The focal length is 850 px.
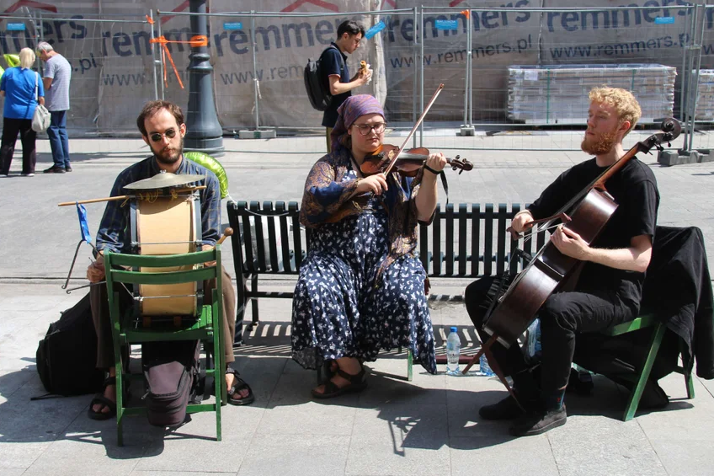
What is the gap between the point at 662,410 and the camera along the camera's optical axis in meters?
3.96

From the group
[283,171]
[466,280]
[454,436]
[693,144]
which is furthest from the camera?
[693,144]

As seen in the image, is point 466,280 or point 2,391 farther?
point 466,280

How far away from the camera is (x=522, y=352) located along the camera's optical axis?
395 centimetres

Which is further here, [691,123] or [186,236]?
[691,123]

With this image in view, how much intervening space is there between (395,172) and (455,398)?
1.15 meters

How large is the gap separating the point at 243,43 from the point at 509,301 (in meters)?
10.2

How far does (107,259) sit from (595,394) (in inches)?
94.0

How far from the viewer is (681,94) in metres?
11.9

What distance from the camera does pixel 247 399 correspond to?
412 centimetres

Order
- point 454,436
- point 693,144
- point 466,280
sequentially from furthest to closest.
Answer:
point 693,144
point 466,280
point 454,436

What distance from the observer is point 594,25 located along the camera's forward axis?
531 inches

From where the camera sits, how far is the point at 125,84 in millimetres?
13398

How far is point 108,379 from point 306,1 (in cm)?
961

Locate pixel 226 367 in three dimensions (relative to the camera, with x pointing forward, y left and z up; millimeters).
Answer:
(4177, 646, -640)

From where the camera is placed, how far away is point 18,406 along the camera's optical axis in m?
4.09

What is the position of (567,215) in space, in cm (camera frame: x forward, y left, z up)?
(380, -94, 10)

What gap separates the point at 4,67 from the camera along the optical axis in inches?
530

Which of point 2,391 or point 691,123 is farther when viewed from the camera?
point 691,123

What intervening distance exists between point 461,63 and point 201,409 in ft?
34.9

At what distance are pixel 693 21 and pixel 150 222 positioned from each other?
29.8 feet

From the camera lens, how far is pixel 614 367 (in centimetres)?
392

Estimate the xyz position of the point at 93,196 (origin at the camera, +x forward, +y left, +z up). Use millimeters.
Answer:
(8834, 2748, 429)
